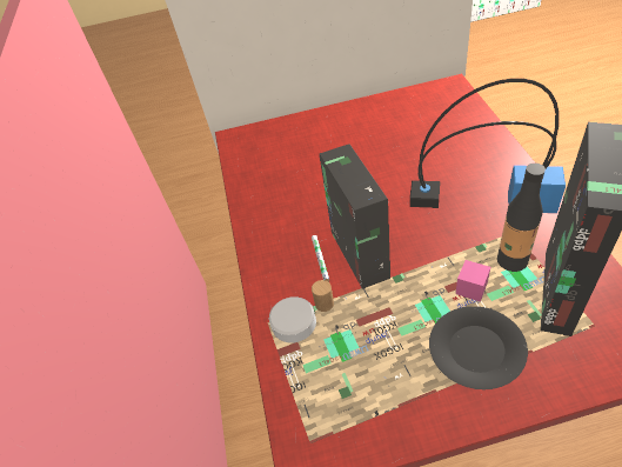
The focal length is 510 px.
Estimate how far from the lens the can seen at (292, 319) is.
0.929 m.
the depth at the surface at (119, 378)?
0.835 m.
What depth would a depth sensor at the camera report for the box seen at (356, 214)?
0.852 m.
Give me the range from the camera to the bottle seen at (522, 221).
0.878 m.
